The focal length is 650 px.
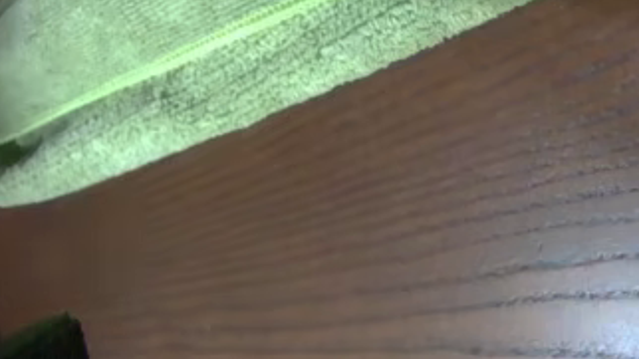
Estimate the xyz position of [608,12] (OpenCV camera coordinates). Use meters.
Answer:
(0.065, -0.037, 0.135)

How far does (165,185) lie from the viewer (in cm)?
26.4

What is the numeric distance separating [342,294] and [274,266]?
3.1cm

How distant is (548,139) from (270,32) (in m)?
0.09

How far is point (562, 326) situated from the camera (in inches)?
6.29

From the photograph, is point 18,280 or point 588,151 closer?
point 588,151

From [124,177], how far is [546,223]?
18.8cm

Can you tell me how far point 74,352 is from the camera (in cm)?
9.8

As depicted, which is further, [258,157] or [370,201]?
[258,157]

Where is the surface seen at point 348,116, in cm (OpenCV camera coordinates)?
(0.9, -1.9, 19.3)

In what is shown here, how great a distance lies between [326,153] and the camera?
202mm

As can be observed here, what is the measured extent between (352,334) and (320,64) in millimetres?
89

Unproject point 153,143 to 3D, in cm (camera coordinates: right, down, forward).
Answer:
(-5.7, -1.3, 23.3)

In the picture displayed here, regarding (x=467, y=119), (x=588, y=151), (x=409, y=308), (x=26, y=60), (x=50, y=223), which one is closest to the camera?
(x=588, y=151)

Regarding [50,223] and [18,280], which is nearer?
[50,223]

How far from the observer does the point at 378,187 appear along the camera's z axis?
0.627 feet

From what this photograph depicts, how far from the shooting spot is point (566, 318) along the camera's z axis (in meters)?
0.16

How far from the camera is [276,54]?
0.615ft

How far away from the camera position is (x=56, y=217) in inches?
13.10

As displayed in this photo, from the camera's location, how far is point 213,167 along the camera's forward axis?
0.24 m

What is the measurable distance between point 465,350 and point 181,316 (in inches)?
5.31

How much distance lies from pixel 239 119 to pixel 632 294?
4.89 inches

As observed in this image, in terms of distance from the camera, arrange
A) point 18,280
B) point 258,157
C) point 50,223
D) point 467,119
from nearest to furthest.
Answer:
point 467,119 → point 258,157 → point 50,223 → point 18,280
